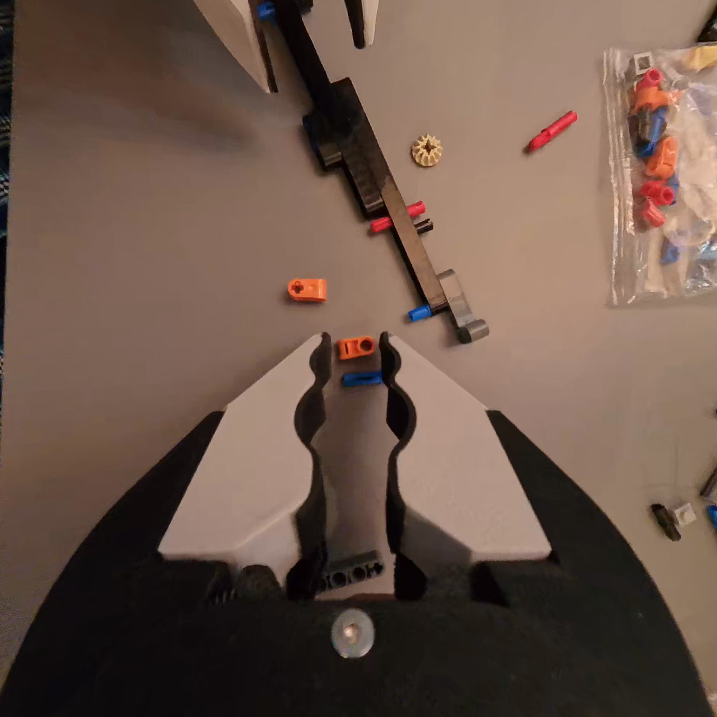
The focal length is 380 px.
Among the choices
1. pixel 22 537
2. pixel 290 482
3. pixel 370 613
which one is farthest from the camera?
pixel 22 537

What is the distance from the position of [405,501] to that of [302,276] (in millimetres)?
112

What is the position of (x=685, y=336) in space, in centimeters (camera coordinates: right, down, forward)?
(14.7, -1.0, 17.1)

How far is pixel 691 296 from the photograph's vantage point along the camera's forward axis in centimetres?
16.9

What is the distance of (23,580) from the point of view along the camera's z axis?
0.14m

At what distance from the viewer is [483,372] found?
163 mm

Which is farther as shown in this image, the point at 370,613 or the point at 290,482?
the point at 290,482

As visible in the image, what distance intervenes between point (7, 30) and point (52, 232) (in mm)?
115

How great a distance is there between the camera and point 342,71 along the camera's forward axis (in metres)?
0.16

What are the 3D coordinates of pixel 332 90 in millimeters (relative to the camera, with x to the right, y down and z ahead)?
(-11, -107, 156)

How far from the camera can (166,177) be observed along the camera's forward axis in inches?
6.14

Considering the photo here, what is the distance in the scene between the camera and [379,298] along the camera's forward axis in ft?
0.53

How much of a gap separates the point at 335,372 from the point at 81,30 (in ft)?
0.56

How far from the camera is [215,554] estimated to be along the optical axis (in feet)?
0.20

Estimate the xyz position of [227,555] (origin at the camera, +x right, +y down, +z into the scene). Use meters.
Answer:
(-0.022, 0.033, 0.061)

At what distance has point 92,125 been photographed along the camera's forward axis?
0.15 m

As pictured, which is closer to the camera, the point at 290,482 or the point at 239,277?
the point at 290,482

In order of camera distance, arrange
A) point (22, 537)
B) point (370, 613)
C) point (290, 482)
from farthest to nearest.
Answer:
1. point (22, 537)
2. point (290, 482)
3. point (370, 613)

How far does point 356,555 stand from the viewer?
155 millimetres

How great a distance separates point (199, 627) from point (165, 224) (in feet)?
0.50

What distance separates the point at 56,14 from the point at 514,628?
247 millimetres

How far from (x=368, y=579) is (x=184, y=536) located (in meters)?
0.11
